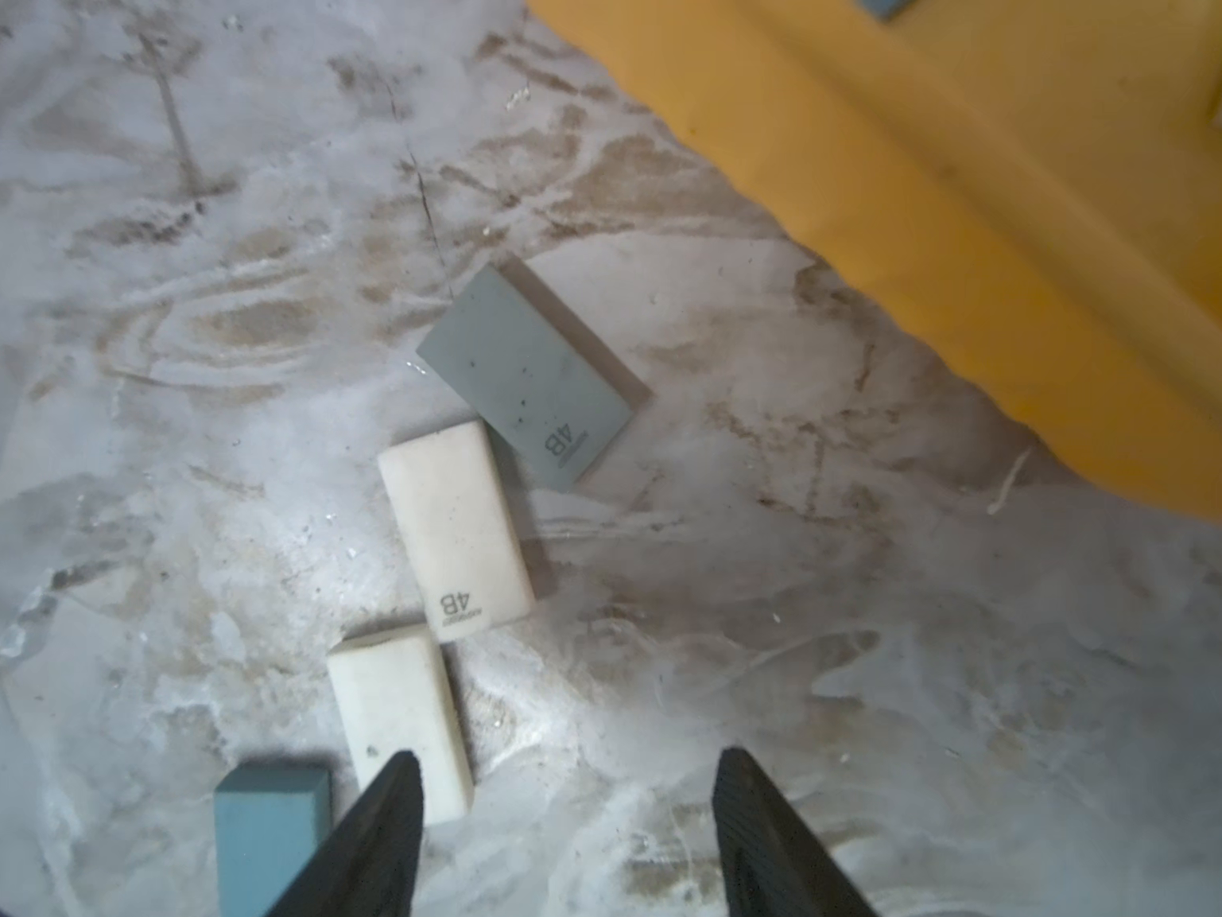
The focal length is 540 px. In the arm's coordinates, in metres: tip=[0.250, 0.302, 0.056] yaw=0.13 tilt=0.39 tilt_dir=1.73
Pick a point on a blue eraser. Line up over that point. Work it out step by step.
Blue eraser: pixel (267, 800)
Where the gripper would land: (577, 678)
Error right in the image ~ -0.075 m
Error up in the image ~ -0.025 m
Image right, in the arm's axes = (cos(yaw), sin(yaw)) = (cos(0.13), sin(0.13)) = (0.992, 0.130)
Image up, in the arm's axes = (-sin(yaw), cos(yaw)) = (-0.130, 0.992)
Move = error right * image right + error up * image up = -0.075 * (0.992, 0.130) + (-0.025) * (-0.130, 0.992) = (-0.071, -0.035) m
New position = tip + move = (0.250, 0.302) + (-0.071, -0.035) = (0.179, 0.267) m
Distance to move = sqrt((-0.071)**2 + (-0.035)**2) = 0.079 m
Lined up before the move (within 0.02 m)? 0.079 >= 0.02, so no
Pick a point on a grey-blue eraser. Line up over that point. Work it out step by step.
Grey-blue eraser: pixel (495, 349)
Where the gripper would land: (577, 678)
Error right in the image ~ -0.019 m
Error up in the image ~ 0.074 m
Image right, in the arm's axes = (cos(yaw), sin(yaw)) = (cos(0.13), sin(0.13)) = (0.992, 0.130)
Image up, in the arm's axes = (-sin(yaw), cos(yaw)) = (-0.130, 0.992)
Move = error right * image right + error up * image up = -0.019 * (0.992, 0.130) + 0.074 * (-0.130, 0.992) = (-0.028, 0.071) m
New position = tip + move = (0.250, 0.302) + (-0.028, 0.071) = (0.222, 0.373) m
Distance to move = sqrt((-0.028)**2 + 0.071**2) = 0.076 m
Lined up before the move (within 0.02 m)? 0.076 >= 0.02, so no
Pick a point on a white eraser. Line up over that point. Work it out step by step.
White eraser: pixel (436, 472)
Where the gripper would land: (577, 678)
Error right in the image ~ -0.032 m
Error up in the image ~ 0.050 m
Image right, in the arm's axes = (cos(yaw), sin(yaw)) = (cos(0.13), sin(0.13)) = (0.992, 0.130)
Image up, in the arm's axes = (-sin(yaw), cos(yaw)) = (-0.130, 0.992)
Move = error right * image right + error up * image up = -0.032 * (0.992, 0.130) + 0.050 * (-0.130, 0.992) = (-0.038, 0.045) m
New position = tip + move = (0.250, 0.302) + (-0.038, 0.045) = (0.212, 0.347) m
Distance to move = sqrt((-0.038)**2 + 0.045**2) = 0.059 m
Lined up before the move (within 0.02 m)? 0.059 >= 0.02, so no
